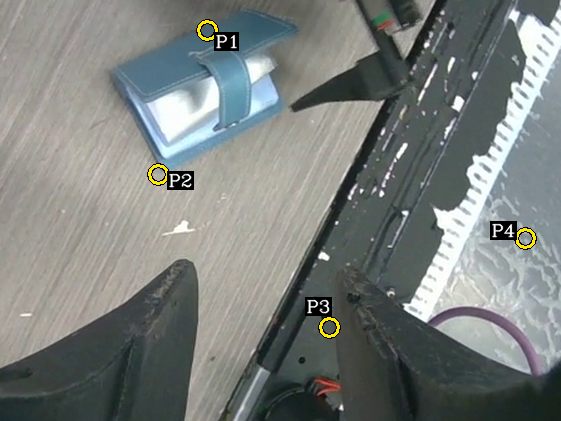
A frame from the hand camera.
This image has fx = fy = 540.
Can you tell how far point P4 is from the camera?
It's roughly 518mm from the lens.
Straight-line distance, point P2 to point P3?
Around 185mm, point to point.
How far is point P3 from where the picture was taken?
445mm or so.
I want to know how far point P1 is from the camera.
Around 377mm.
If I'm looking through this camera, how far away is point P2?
Estimated at 388mm.
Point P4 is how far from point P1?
That's roughly 351mm.
